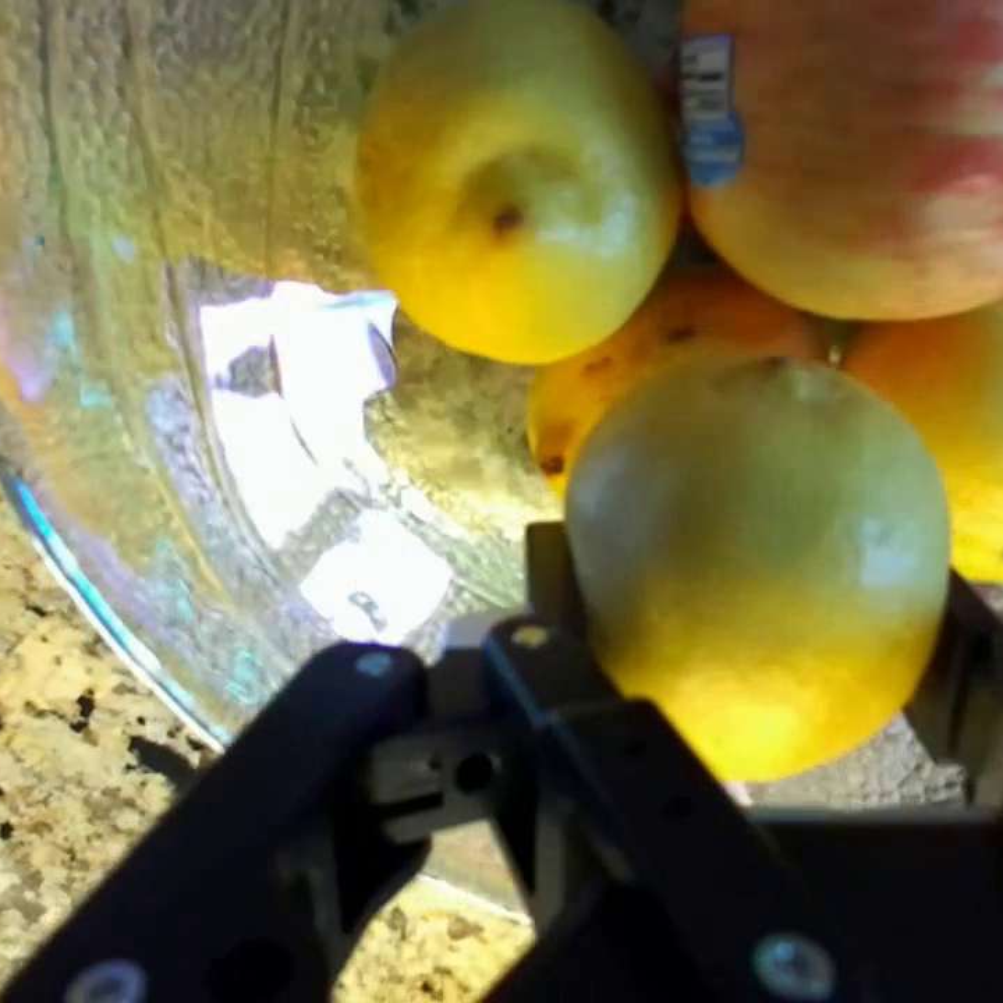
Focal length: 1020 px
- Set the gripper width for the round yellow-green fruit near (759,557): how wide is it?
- 4.9 centimeters
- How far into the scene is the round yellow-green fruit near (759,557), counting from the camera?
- 12.6 centimeters
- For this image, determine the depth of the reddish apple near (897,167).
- 15.2 centimeters
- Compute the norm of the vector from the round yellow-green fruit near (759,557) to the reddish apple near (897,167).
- 6.7 centimeters
